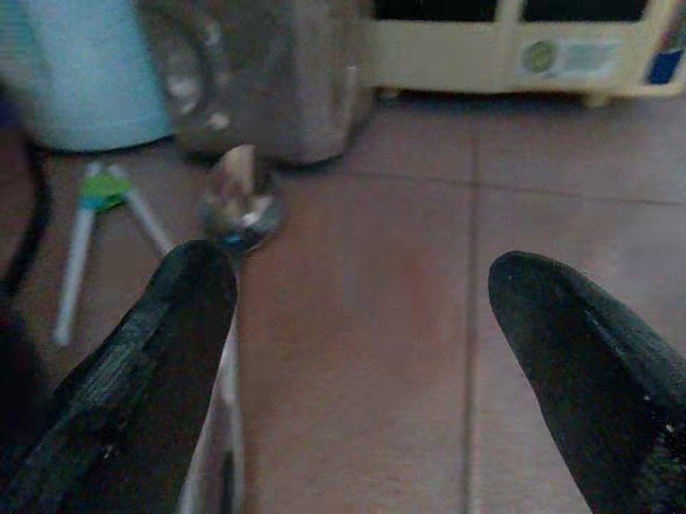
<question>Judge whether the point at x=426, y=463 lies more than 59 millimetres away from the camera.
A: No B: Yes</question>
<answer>B</answer>
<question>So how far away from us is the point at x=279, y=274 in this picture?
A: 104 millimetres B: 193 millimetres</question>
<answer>B</answer>
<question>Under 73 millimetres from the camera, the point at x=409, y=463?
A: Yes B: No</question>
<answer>B</answer>
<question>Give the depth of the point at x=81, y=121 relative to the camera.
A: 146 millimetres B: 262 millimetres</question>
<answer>B</answer>
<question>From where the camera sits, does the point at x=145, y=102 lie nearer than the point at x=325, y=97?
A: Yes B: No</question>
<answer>B</answer>
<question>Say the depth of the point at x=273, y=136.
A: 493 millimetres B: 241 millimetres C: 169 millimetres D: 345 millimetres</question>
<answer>B</answer>
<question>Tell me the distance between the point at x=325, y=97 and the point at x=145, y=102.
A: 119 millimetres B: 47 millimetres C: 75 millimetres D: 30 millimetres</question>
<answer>A</answer>
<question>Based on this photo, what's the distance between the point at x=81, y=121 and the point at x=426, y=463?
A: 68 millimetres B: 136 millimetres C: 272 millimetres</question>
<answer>C</answer>
